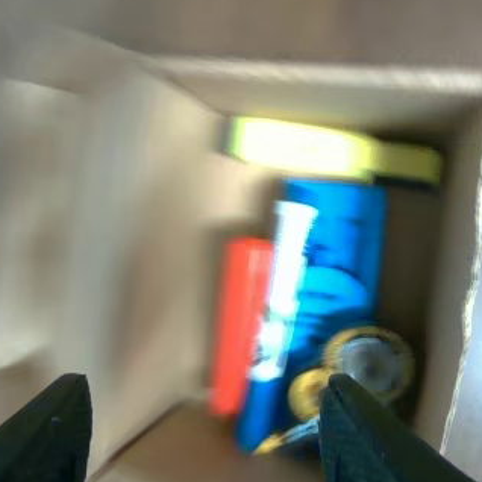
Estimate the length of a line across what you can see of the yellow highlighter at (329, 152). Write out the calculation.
Physical size ≈ 11.7 cm
Edges: (230, 139), (441, 168)
Apparent size = √((441 - 230)² + (168 - 139)²) = 213 px
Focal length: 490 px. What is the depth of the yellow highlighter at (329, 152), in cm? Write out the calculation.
Depth = focal length × physical size / apparent size = 490 × 11.7 / 213 = 26.9 cm
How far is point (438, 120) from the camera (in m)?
0.221
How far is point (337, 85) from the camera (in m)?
0.194
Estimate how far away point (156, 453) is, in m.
0.245
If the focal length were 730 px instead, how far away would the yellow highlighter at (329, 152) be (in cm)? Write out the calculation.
Depth = focal length × physical size / apparent size = 730 × 11.7 / 213 = 40.1 cm
